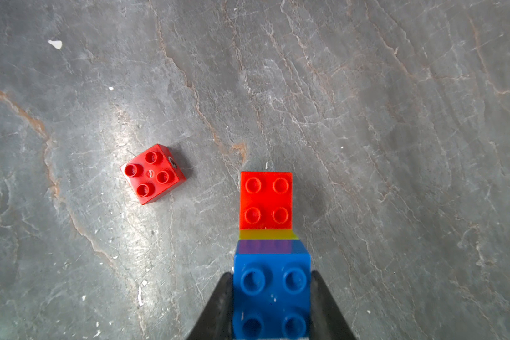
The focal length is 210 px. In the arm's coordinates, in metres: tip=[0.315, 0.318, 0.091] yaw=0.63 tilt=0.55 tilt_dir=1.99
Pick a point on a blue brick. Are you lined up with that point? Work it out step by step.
Blue brick: pixel (271, 281)
Going straight down, the gripper lands at: (271, 278)
Gap right in the image: about -0.002 m
Gap up in the image: about 0.005 m
Image right, in the arm's axes = (cos(yaw), sin(yaw)) = (cos(0.63), sin(0.63)) = (0.808, 0.589)
Image up, in the arm's axes = (-sin(yaw), cos(yaw)) = (-0.589, 0.808)
Move = gap right * image right + gap up * image up = -0.002 * (0.808, 0.589) + 0.005 * (-0.589, 0.808) = (-0.005, 0.003) m
New position = tip + move = (0.315, 0.318) + (-0.005, 0.003) = (0.310, 0.321) m
Distance to move = sqrt((-0.005)^2 + 0.003^2) = 0.006 m
Lined up (within 0.02 m)? 0.006 < 0.02, so yes
